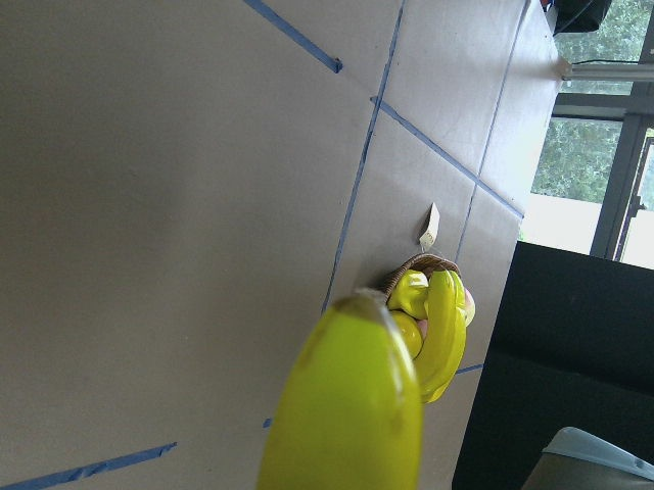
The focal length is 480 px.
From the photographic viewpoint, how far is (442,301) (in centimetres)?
64.7

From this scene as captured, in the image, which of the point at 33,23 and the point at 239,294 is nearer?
the point at 33,23

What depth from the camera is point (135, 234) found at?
14.00 inches

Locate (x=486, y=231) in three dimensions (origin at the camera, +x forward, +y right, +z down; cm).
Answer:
(101.7, 34.1, -3.6)

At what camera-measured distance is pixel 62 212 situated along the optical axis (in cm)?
30.9

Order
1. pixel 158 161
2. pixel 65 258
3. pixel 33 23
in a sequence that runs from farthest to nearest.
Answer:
pixel 158 161 → pixel 65 258 → pixel 33 23

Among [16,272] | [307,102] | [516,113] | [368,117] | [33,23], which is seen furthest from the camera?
[516,113]

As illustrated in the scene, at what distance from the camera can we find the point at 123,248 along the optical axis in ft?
1.147

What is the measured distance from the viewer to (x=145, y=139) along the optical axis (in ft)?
1.131

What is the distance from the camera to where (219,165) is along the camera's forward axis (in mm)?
404

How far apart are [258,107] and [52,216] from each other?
19.6 cm

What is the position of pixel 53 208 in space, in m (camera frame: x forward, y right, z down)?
(0.305, -0.176, -0.025)

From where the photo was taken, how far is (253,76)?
41.3 centimetres

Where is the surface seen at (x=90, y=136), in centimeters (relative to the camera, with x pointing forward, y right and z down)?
(31.3, -15.6, -7.4)

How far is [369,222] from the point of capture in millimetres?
620

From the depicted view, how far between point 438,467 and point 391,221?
72.5 centimetres

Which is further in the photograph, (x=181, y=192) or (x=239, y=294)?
(x=239, y=294)

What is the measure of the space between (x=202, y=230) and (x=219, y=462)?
0.819 feet

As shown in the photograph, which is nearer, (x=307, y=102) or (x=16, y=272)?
(x=16, y=272)

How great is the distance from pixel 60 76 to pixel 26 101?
27mm

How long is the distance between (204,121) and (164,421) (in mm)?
260

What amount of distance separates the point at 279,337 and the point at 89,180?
27.2cm

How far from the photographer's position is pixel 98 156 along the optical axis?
0.320 meters
